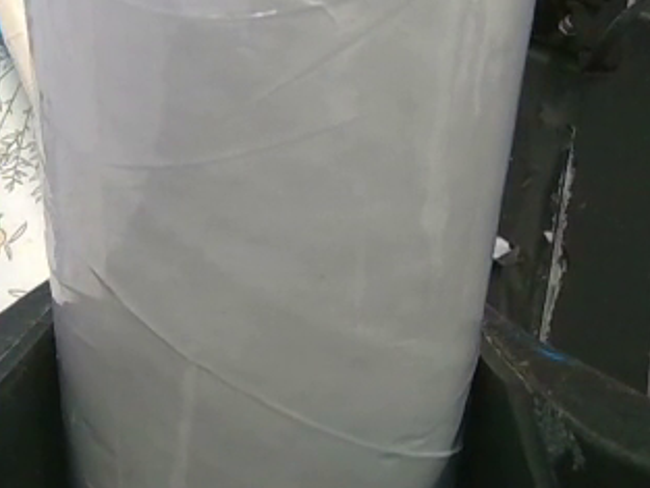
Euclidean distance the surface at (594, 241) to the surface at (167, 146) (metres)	0.375
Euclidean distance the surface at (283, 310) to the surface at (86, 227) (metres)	0.023
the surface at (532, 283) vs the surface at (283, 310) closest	surface at (283, 310)
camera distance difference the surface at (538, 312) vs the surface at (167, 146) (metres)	0.321
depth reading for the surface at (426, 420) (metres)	0.099
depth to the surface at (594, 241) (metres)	0.421
